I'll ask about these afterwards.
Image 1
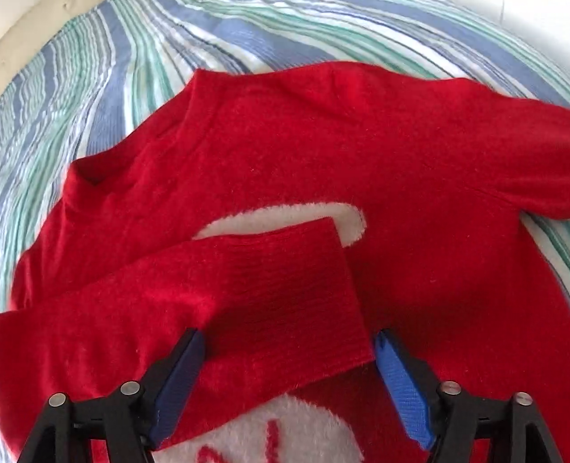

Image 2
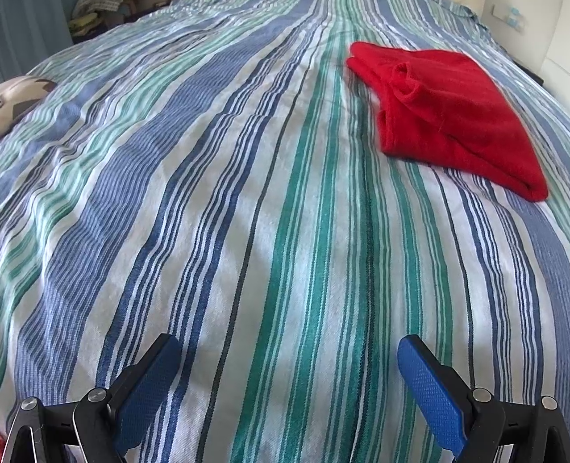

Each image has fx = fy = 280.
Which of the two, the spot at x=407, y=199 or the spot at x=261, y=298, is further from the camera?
the spot at x=407, y=199

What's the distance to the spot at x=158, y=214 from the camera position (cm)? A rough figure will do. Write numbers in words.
fifteen centimetres

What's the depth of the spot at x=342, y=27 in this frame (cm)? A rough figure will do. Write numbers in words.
forty-six centimetres

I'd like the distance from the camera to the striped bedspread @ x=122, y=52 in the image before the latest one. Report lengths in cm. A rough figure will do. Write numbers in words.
fifty-six centimetres

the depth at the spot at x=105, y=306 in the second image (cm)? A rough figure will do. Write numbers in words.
eleven centimetres

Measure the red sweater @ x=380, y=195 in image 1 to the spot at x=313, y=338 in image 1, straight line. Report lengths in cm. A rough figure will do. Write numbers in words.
seven centimetres

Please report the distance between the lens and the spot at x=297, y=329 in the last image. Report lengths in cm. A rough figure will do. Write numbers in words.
eleven centimetres

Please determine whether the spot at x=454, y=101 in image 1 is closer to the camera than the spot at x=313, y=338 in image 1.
no

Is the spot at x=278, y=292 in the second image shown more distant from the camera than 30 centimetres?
no

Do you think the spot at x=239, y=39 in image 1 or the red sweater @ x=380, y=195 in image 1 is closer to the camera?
the red sweater @ x=380, y=195 in image 1

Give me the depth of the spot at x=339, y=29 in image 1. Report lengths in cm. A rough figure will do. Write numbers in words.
twenty-five centimetres

